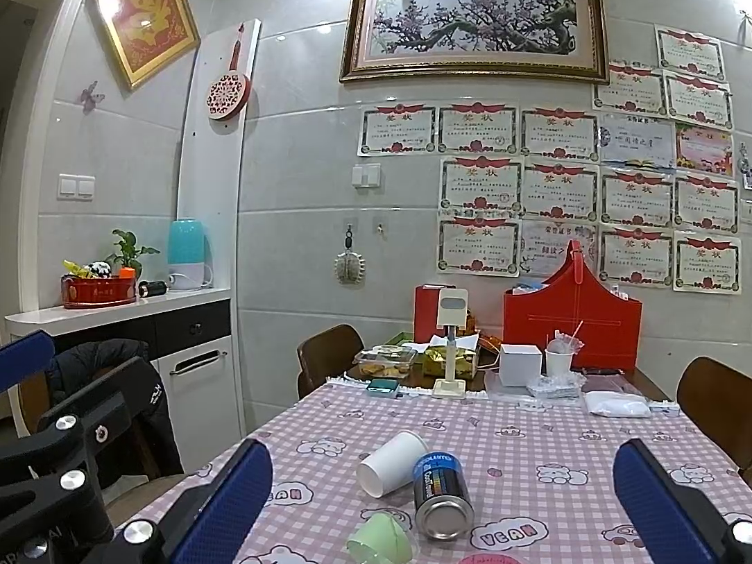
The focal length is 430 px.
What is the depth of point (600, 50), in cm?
121.7
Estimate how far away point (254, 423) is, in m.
1.704
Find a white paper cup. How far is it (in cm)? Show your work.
Pixel: (382, 472)
Edge pixels: (379, 447), (406, 484)
Size in the image = sqrt((406 - 379)**2 + (484 - 447)**2) = 46 px
True size ~ 6.0 cm
Depth = focal length * true size / size in the image = 430 * 6.0 / 46 = 56.1 cm
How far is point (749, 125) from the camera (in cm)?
117.0
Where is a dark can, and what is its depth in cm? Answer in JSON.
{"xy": [444, 513], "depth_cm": 43.3}
